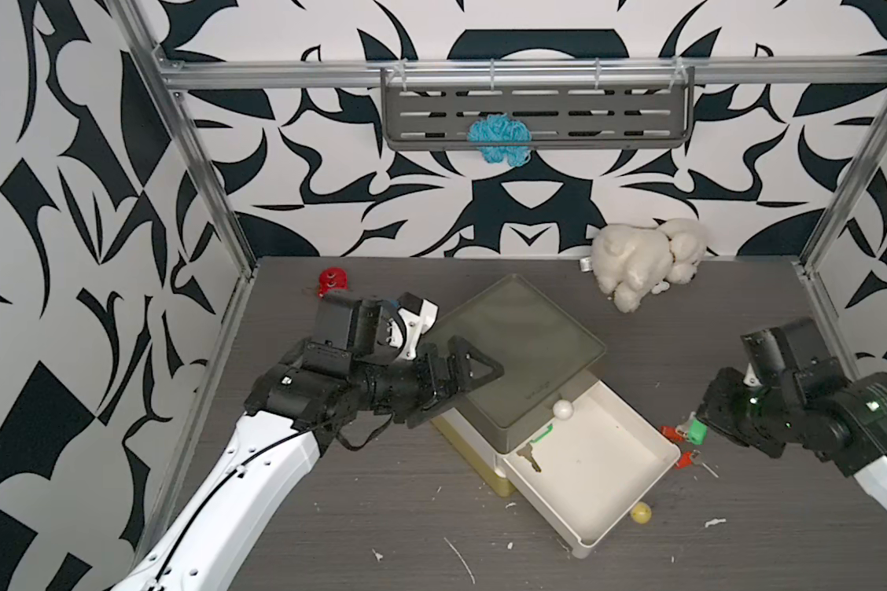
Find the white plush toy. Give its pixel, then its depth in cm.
(628, 262), 110.5 cm
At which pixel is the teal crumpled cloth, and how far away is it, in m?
(499, 138), 0.925 m
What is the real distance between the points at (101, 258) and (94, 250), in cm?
1.6
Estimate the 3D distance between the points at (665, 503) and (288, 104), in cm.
88.9
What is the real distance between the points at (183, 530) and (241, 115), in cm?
80.3
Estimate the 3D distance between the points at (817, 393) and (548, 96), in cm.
63.4
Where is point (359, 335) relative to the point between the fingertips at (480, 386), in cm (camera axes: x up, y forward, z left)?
6.6, -14.1, 11.5
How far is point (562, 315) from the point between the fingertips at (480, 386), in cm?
19.7
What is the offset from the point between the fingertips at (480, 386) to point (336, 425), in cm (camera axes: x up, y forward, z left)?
-1.6, -18.5, 12.5
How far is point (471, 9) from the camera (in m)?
0.892
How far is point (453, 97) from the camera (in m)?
0.957
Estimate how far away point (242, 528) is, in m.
0.454
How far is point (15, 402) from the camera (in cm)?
68.3
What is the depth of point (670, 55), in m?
0.942
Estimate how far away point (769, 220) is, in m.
1.201
